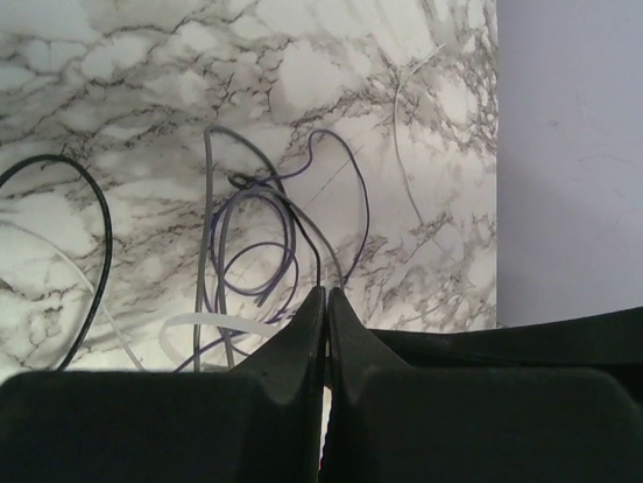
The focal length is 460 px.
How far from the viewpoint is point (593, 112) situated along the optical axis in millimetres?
602

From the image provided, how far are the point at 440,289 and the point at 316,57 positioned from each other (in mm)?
291

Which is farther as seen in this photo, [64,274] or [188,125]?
[188,125]

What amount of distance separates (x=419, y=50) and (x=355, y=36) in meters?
0.106

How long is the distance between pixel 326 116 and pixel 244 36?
84 mm

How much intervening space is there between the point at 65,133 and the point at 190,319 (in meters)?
0.107

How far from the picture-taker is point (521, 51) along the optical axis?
639 mm

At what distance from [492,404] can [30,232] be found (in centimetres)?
19.4

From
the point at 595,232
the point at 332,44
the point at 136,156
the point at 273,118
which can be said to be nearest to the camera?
the point at 136,156

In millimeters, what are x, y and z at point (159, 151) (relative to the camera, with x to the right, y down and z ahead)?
(-78, -43, 220)

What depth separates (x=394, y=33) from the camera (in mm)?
382

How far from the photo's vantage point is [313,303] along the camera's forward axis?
125 mm

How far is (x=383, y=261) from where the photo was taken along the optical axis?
1.291 ft

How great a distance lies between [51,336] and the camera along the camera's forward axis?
188mm

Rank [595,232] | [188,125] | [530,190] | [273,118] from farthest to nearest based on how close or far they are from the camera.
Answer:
[530,190], [595,232], [273,118], [188,125]

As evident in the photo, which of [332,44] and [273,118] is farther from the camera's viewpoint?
[332,44]

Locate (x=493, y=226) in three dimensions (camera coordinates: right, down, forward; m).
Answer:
(0.237, -0.020, 0.622)

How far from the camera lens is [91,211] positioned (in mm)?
197

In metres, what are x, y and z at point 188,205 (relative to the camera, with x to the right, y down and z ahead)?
(-0.068, -0.018, 0.235)

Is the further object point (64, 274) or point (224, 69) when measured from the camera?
point (224, 69)

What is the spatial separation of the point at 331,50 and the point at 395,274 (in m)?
0.198

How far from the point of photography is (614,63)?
1.893 feet

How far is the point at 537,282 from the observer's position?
2.260 feet
